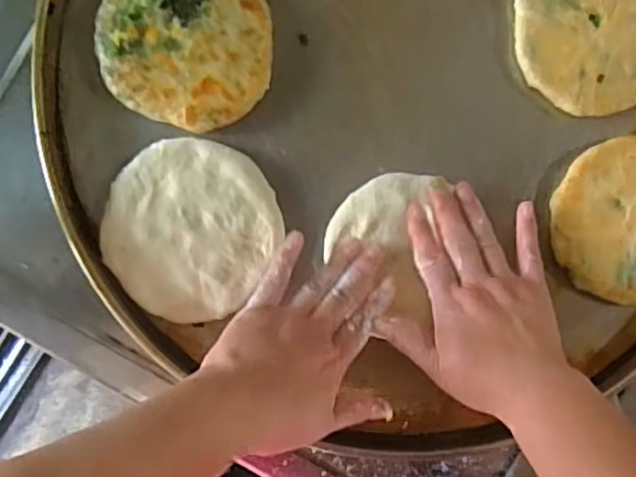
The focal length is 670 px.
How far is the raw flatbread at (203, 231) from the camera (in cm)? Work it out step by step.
Opposite edges: (191, 137), (191, 325)
Actual size ~ 13.7 cm
Apparent size = 325 - 137 = 188 px
Depth = focal length * actual size / apparent size = 670 * 13.7 / 188 = 48.8 cm
